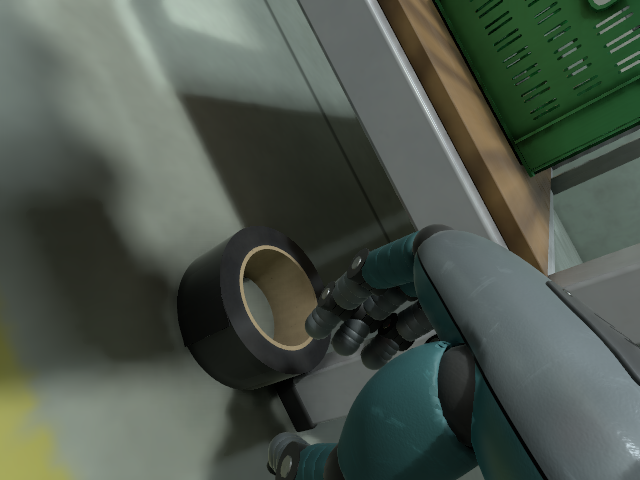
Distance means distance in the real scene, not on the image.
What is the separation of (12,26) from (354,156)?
0.465 m

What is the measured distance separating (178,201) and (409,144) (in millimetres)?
190

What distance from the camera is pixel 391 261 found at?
155 mm

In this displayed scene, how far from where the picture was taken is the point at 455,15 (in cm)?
43.9

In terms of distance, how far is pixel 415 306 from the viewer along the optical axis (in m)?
0.197

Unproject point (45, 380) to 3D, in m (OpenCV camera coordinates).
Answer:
(-0.140, 0.072, 0.213)

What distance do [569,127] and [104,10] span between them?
0.441 metres

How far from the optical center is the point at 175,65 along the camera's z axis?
1.333ft

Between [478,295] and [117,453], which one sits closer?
[478,295]

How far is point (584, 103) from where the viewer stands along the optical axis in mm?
399

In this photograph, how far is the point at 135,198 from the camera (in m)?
0.304

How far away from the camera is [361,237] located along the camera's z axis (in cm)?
56.4

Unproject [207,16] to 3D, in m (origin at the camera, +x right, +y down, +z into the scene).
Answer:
(-0.133, -0.264, 0.493)

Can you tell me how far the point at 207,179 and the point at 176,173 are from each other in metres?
0.032

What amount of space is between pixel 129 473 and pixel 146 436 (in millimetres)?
20

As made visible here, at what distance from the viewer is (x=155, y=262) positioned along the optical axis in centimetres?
29.4

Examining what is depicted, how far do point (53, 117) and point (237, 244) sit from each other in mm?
148

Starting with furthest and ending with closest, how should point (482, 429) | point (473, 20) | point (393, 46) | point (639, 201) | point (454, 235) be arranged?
point (639, 201), point (473, 20), point (393, 46), point (454, 235), point (482, 429)

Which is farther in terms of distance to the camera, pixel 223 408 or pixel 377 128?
pixel 223 408

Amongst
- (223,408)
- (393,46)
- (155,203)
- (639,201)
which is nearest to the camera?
(393,46)

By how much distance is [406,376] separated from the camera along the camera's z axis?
9.7 centimetres

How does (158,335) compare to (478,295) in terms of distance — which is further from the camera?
(158,335)

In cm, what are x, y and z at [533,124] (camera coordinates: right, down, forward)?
(21.7, -11.7, 42.4)
